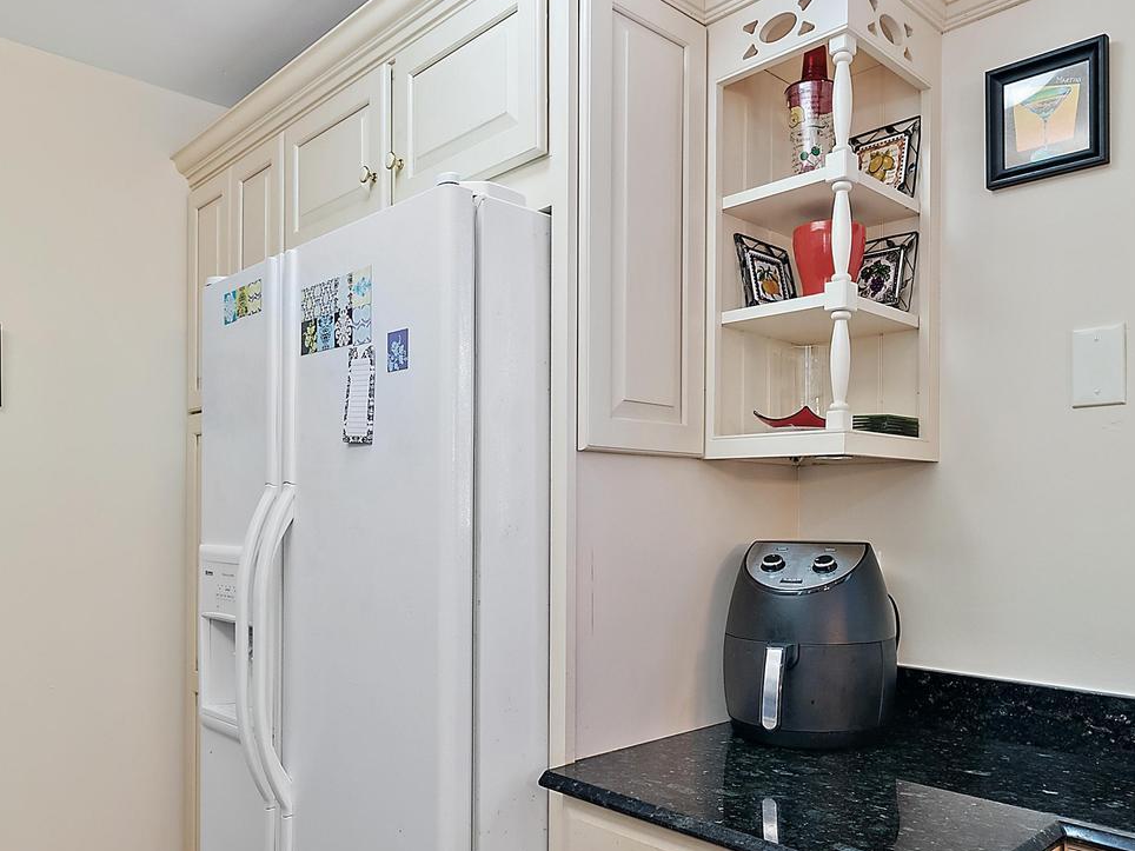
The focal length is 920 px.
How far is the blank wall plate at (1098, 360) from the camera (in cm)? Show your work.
Endpoints: (1097, 326), (1098, 406)
Actual span ≈ 12.4 cm
Span in pixels = sqrt((1098 - 1097)^2 + (406 - 326)^2) = 80 px
Depth = focal length * actual span / span in pixels = 920 * 12.4 / 80 = 142.6 cm
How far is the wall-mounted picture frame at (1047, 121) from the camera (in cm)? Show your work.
Endpoints: (1105, 34), (988, 188)
Actual span ≈ 30.9 cm
Span in pixels = sqrt((1105 - 988)^2 + (188 - 34)^2) = 193 px
Depth = focal length * actual span / span in pixels = 920 * 30.9 / 193 = 147.3 cm
